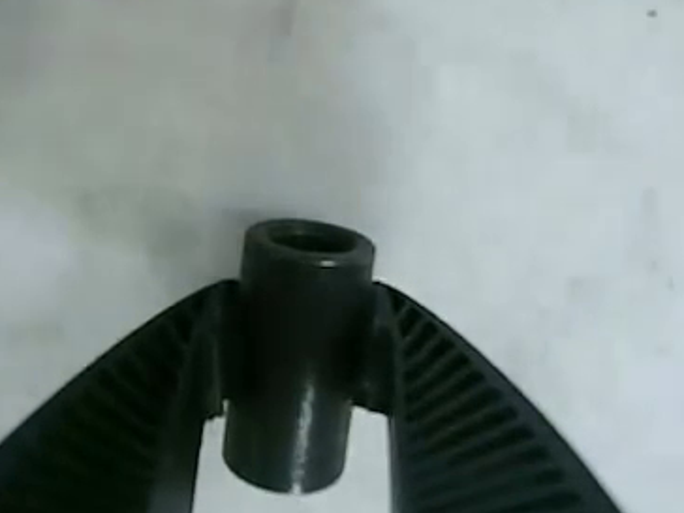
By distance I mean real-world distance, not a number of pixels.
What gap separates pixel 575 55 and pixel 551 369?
2.03 inches

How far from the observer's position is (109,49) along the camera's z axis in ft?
0.383

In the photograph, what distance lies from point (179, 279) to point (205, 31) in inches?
1.56

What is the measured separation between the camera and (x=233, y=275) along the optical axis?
0.133m

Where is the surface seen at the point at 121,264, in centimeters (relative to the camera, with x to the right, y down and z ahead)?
(-3.4, 0.1, 13.2)

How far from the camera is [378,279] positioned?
0.435 feet

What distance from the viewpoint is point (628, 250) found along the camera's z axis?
12.9 centimetres

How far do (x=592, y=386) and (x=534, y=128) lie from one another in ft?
0.150

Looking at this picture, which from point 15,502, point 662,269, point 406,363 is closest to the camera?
point 15,502

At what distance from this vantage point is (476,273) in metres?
0.132

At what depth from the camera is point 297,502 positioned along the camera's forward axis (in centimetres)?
15.3

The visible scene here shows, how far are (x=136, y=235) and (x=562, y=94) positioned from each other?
0.067m

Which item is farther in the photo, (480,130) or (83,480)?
(480,130)

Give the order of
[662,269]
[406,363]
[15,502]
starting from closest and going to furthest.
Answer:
1. [15,502]
2. [406,363]
3. [662,269]

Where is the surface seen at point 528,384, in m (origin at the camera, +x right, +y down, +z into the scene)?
(0.030, 0.021, 0.141)

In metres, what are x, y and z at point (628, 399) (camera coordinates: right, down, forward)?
(0.047, 0.023, 0.142)

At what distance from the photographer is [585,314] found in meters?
0.135

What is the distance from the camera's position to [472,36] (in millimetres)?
115

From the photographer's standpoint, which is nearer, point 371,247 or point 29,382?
point 371,247

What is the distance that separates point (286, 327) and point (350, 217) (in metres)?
0.021

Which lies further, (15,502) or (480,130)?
(480,130)

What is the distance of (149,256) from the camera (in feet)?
0.431

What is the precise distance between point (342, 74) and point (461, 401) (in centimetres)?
4.7
